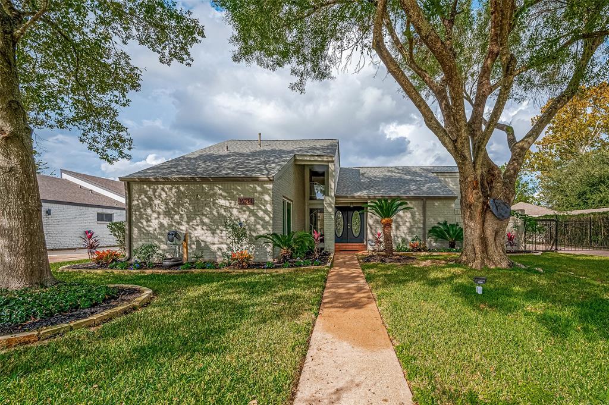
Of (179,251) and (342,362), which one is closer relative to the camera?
(342,362)

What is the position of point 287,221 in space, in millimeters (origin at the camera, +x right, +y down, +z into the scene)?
(-694, 779, 11125)

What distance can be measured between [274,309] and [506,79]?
28.6ft

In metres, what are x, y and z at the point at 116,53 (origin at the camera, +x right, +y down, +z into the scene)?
(-5.64, -4.47, 8.16)

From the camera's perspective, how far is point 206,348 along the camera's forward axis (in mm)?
3168

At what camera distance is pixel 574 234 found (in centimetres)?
1512

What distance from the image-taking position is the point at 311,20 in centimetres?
897

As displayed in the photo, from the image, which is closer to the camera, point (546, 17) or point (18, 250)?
point (18, 250)

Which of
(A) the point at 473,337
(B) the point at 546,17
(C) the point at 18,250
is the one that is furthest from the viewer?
(B) the point at 546,17

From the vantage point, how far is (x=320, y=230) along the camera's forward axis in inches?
554

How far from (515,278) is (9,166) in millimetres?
10777

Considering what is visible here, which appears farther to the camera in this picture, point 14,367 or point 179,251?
point 179,251

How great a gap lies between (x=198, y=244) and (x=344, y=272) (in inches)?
192

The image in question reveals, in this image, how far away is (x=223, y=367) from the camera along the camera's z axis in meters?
2.76

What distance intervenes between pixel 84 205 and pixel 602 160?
35.1 metres

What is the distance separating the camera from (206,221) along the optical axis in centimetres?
909

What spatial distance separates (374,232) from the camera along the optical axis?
1300 cm

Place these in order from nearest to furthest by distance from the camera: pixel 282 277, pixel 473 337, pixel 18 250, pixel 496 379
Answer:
pixel 496 379 → pixel 473 337 → pixel 18 250 → pixel 282 277

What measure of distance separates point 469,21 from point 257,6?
24.6 feet

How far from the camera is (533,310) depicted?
4.32 m

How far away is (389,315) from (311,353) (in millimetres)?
1675

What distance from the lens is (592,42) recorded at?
7656 mm

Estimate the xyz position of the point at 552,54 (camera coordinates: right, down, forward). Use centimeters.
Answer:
(717, -428, 785)
